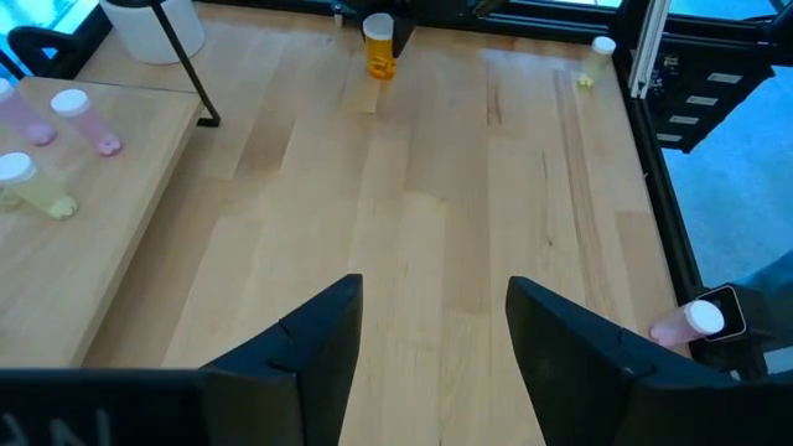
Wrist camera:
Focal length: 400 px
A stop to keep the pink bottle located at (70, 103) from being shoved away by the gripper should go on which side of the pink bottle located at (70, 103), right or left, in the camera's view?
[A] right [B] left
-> B
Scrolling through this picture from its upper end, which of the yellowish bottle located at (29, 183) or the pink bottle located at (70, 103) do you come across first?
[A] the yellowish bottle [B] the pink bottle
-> B
